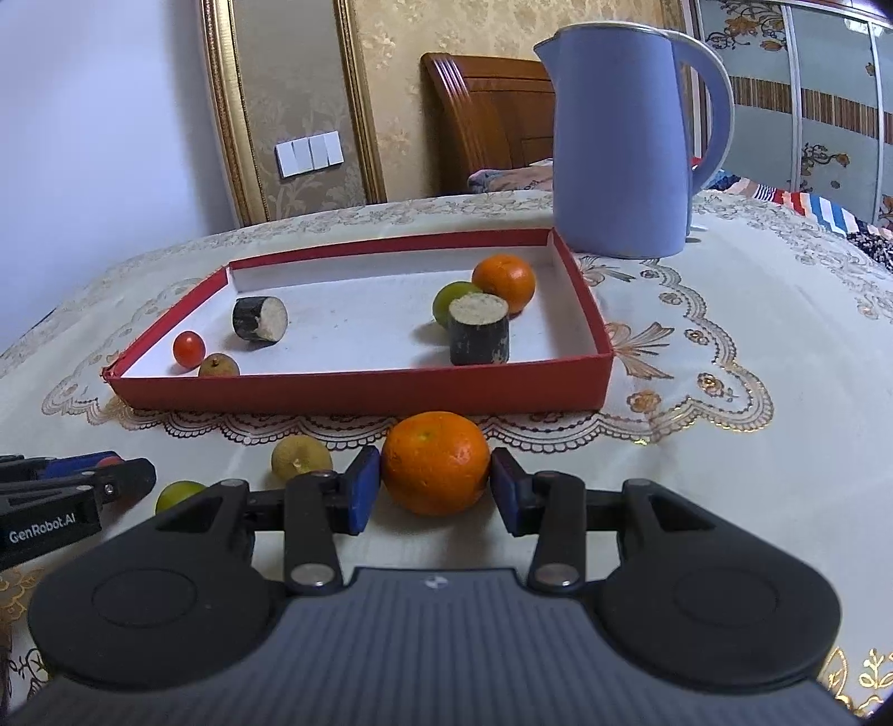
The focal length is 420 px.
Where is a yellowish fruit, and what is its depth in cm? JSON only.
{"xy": [296, 454], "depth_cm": 17.0}
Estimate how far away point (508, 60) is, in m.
1.20
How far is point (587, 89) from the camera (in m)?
0.31
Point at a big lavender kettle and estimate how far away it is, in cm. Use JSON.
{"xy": [624, 180], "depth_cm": 33.4}
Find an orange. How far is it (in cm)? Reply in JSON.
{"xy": [435, 454], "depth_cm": 13.0}
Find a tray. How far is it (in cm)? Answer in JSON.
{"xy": [364, 346], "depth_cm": 27.9}
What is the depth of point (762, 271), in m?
0.31
